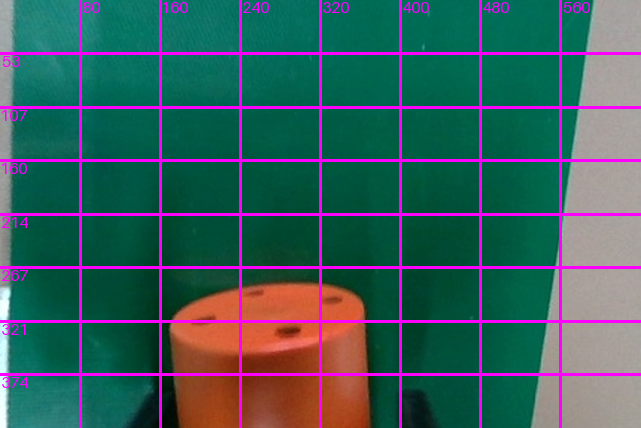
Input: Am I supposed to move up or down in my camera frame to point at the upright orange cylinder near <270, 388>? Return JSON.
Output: {"value": "up"}
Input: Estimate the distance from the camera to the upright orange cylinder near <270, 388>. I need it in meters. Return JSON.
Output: {"value_m": 0.11}
